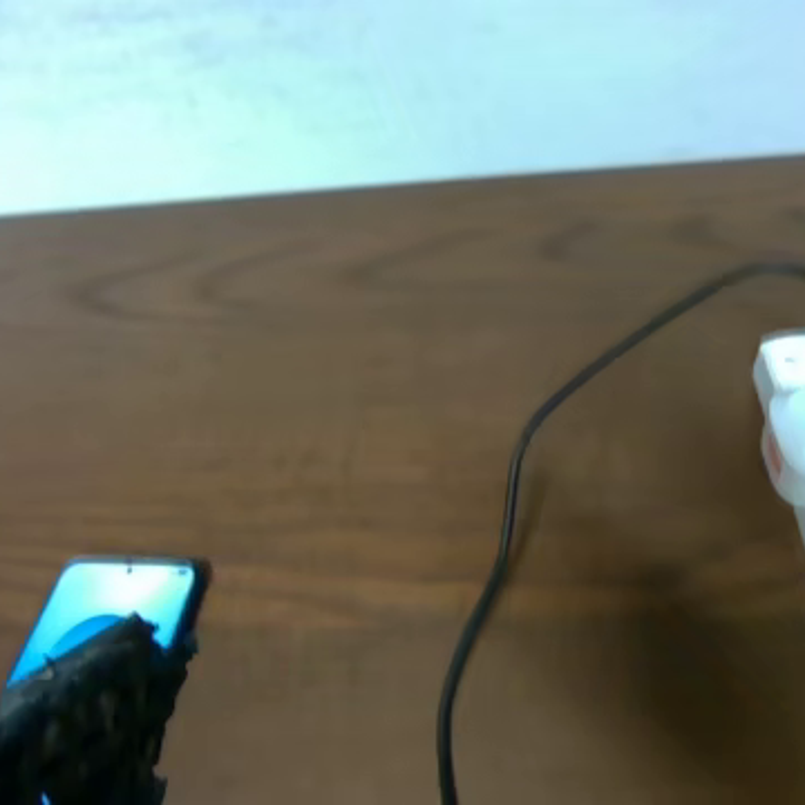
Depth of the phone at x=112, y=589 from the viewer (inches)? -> 13.6 inches
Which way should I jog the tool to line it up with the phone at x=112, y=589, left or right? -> left
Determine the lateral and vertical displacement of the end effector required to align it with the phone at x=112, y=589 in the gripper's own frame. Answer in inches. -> left 7.4 inches and down 6.1 inches
